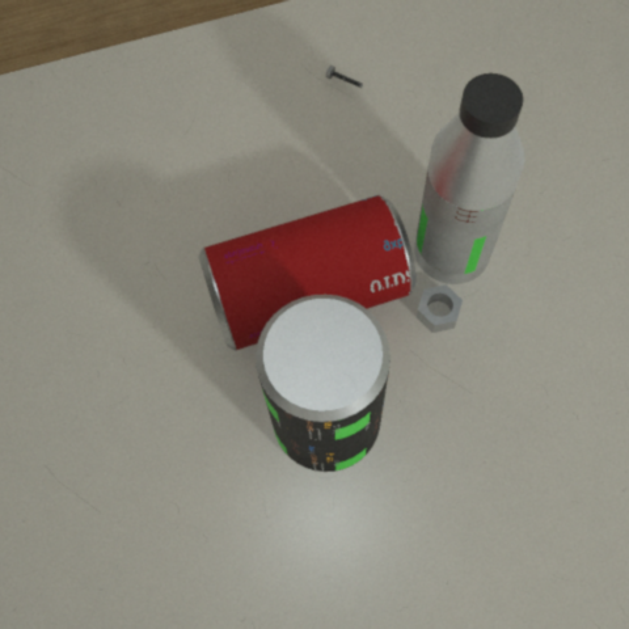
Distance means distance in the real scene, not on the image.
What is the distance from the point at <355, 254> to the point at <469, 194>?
7.9 centimeters
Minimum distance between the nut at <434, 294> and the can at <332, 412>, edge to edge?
5.6 centimeters
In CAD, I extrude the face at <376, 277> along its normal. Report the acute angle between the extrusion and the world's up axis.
52 deg
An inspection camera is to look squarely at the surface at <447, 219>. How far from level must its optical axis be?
0 deg
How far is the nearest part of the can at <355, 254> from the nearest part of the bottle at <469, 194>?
1.5 centimeters
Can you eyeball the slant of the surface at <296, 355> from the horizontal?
0 deg
